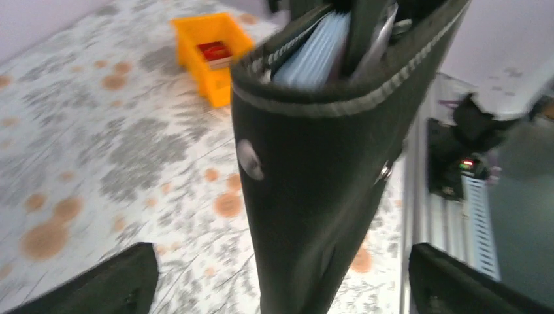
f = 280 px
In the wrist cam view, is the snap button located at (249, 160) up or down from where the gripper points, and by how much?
Go 0.047 meters up.
